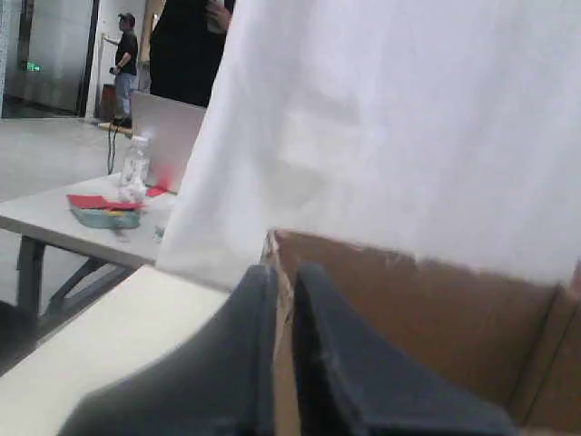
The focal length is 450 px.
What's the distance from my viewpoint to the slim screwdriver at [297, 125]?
slim screwdriver not visible
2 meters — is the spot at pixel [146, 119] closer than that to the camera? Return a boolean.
true
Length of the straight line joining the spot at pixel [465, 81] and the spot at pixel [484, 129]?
0.07 meters
